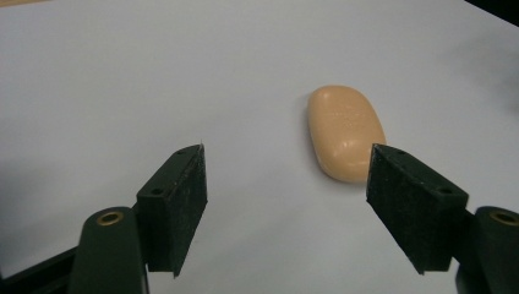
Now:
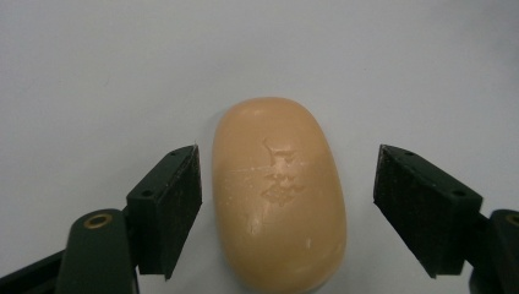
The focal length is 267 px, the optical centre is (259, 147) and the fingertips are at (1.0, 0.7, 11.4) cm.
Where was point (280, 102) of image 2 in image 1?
[348, 89]
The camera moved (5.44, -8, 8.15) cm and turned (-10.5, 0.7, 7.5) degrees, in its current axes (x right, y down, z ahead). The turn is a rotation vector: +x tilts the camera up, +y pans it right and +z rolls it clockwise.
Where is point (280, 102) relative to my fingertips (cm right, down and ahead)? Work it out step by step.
In image 1: (348, 89)
Lens distortion: small
With the camera's turn undone = (348, 89) rotated by (10.5, -0.7, -7.5) degrees = (338, 24)
Parallax in y = 24 - 102 = -78 px
Pixels from centre = 24 - 147 = -123 px
Depth = (focal length × move down - pixels from centre × move ahead) / parallax = (267 × (-8) - (-123) × 8.15) / (-78) = (-2136 - (-1002.45)) / (-78) = -1133.55 / (-78) = 14.5 cm
Right of the camera = (x - centre x) × depth / focal length = (280 - 259) × 14.5 / 267 = 1.1 cm
Down from the camera = (y - centre y) × depth / focal length = (102 - 147) × 14.5 / 267 = -2.4 cm
Offset = (right, down, depth) - fingertips = (1.1, -2.4, 14.5) - (1.0, 0.7, 11.4) = (0.1, -3.1, 3.1) cm
Would closing now pinch that exact spot? no
